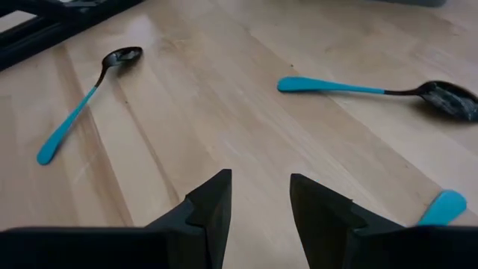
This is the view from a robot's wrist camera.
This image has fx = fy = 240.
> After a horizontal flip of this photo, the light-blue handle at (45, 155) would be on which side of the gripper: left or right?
right
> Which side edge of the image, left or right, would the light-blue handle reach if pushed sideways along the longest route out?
right
